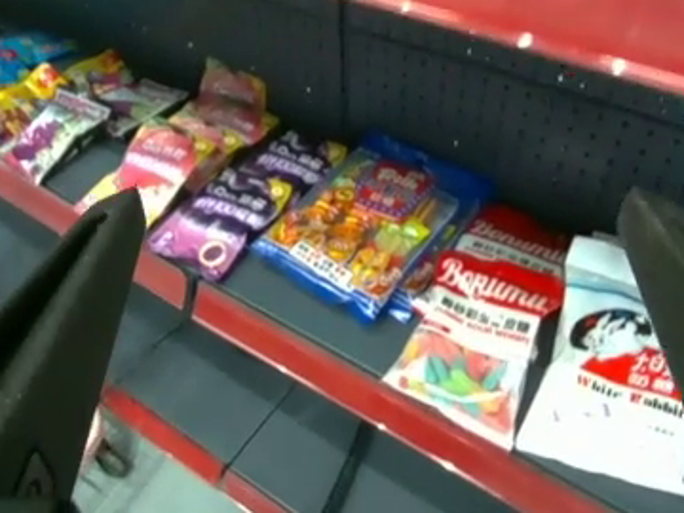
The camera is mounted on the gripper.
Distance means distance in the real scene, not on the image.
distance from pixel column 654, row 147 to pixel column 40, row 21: 101.4 cm.
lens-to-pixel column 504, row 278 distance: 62.6 cm.
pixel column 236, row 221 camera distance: 72.4 cm.
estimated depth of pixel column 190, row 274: 68.7 cm.
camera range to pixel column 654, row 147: 61.7 cm.
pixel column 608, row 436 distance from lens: 54.5 cm.
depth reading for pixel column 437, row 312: 61.8 cm.
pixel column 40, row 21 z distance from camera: 109.2 cm.
